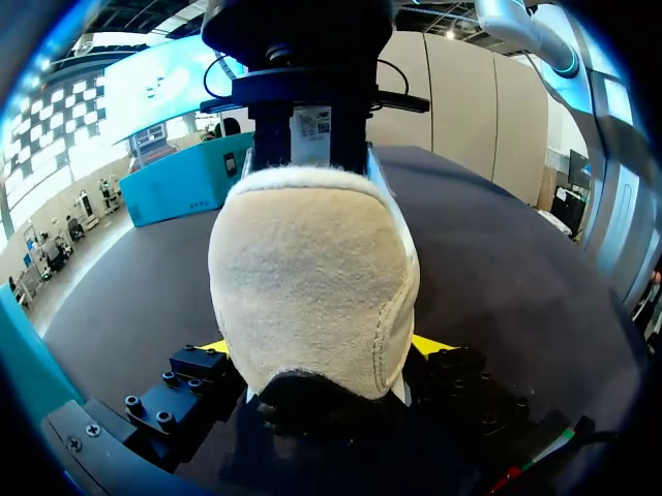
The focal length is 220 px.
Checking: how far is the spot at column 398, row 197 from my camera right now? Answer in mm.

345 mm.

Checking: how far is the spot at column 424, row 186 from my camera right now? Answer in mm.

392 mm.

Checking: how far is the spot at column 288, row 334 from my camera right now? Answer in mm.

53 mm.

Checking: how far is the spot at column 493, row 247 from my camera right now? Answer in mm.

208 mm.

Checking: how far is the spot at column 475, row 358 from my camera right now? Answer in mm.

61 mm.

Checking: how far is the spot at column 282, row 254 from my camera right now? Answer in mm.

50 mm.

